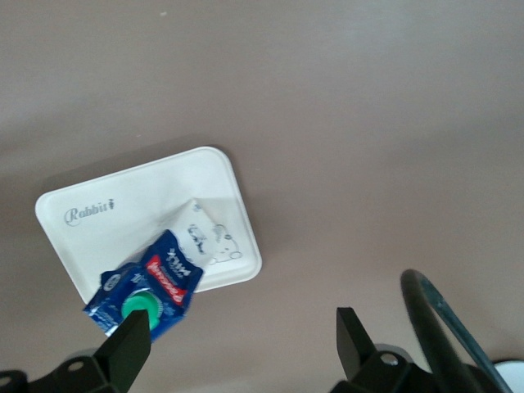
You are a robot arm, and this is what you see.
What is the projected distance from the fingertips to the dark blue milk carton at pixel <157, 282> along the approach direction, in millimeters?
141 millimeters.

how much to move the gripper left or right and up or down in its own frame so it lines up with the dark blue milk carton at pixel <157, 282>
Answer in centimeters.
Left: 9 centimeters; down: 4 centimeters.

